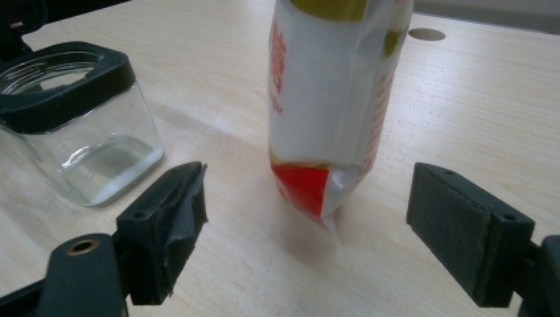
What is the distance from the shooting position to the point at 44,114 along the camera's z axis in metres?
0.141

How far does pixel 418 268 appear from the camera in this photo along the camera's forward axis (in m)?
0.156

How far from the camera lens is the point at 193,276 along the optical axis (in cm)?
16.0

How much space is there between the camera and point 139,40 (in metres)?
0.424

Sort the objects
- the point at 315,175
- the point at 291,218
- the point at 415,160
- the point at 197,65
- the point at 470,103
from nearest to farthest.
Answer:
the point at 315,175, the point at 291,218, the point at 415,160, the point at 470,103, the point at 197,65

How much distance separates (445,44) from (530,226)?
0.368 m

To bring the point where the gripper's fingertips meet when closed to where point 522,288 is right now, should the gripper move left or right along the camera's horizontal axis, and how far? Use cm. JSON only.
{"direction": "right", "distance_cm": 4.5}

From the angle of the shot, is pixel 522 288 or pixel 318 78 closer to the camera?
pixel 522 288

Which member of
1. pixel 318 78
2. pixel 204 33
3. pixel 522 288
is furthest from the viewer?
pixel 204 33

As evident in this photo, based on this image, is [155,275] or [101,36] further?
[101,36]

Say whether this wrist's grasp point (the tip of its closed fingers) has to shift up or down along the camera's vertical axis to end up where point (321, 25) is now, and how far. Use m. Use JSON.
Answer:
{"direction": "up", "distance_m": 0.046}

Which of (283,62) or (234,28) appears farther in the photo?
(234,28)

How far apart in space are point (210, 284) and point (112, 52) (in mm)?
152

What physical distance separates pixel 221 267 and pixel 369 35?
0.140 meters

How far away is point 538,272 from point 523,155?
0.660 feet

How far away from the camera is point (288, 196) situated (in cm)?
16.1

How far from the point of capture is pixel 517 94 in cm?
27.1

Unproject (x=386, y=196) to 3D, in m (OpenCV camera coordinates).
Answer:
(0.072, 0.025, 0.193)

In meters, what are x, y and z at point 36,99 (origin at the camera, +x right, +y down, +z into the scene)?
(-0.119, -0.029, 0.139)

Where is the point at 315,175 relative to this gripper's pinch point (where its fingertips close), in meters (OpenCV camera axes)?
(0.007, 0.001, 0.020)

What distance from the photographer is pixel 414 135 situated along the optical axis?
0.772ft

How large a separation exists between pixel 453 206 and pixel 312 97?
0.058 meters

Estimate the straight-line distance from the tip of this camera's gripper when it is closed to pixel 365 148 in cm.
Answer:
2.9

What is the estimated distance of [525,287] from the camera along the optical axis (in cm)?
6.3

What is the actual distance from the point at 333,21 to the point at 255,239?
131 mm

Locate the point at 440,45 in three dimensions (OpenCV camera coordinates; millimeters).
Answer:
(201, -141, 356)

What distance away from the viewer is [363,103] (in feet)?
0.325
